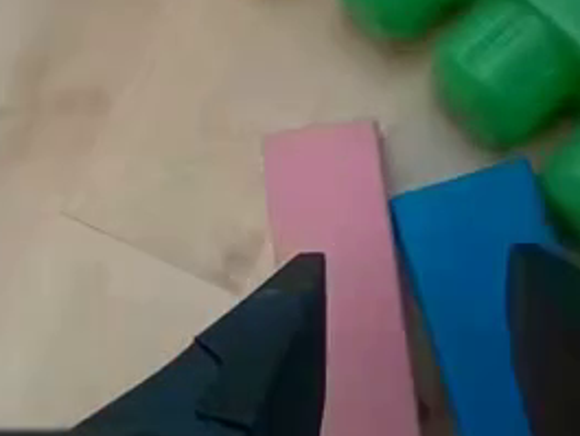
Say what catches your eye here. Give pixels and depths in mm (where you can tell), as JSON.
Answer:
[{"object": "pink bar", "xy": [340, 261]}, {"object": "thin blue bar", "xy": [478, 316], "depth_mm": 135}]

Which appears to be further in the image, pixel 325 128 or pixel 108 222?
pixel 108 222

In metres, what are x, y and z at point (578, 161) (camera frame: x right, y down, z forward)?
(0.052, -0.010, 0.124)

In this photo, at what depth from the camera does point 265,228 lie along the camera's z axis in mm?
159

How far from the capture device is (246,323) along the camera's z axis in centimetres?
8.2

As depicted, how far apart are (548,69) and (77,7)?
0.112m

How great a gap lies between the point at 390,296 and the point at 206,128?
0.192 feet

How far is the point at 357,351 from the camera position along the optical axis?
139 mm

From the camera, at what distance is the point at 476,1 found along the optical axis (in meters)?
0.138

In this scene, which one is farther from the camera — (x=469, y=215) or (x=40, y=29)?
(x=40, y=29)

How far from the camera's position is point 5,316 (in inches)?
6.58

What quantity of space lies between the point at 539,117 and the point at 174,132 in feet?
0.267

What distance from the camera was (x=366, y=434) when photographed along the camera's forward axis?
13.6 centimetres

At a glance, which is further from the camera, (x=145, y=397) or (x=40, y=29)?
(x=40, y=29)

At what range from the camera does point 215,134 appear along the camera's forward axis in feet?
0.537

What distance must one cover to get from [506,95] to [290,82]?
0.053 m

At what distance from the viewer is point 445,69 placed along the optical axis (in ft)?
0.434

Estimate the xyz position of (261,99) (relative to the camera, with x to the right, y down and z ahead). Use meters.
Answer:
(-0.006, -0.027, 0.163)
